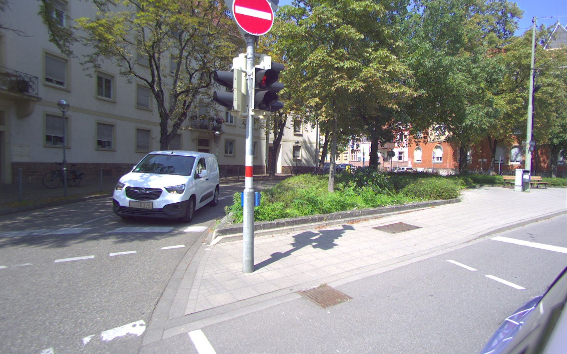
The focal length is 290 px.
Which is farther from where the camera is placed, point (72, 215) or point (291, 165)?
point (291, 165)

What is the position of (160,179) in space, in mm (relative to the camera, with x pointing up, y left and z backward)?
(-136, 2822, -6940)

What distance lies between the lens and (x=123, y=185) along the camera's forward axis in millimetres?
6867

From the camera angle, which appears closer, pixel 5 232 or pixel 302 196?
pixel 5 232

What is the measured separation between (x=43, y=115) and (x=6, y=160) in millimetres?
2774

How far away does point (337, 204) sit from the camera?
811 centimetres

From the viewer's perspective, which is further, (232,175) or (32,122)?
(232,175)

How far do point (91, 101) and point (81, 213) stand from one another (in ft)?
40.4

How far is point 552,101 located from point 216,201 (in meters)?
25.0

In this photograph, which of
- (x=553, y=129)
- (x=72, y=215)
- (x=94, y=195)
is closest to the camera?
(x=72, y=215)

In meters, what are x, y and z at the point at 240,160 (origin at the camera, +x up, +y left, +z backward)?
(1.33, 4.00, -30.29)

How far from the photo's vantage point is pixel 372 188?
11036 millimetres

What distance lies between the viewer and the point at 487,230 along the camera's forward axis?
6.92 metres

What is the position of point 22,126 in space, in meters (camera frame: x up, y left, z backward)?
(2.15, 12.25, -13.99)

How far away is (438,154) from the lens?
41252mm

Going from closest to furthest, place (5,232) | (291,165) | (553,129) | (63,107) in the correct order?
(5,232), (63,107), (553,129), (291,165)

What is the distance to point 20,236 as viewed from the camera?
5537 millimetres

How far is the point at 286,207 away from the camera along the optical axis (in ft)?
28.3

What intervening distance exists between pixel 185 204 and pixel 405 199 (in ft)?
24.4

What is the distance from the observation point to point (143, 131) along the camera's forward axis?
70.3 ft

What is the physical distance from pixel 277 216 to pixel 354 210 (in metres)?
2.39

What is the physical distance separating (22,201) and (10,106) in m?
7.42

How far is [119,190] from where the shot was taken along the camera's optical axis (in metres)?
6.83
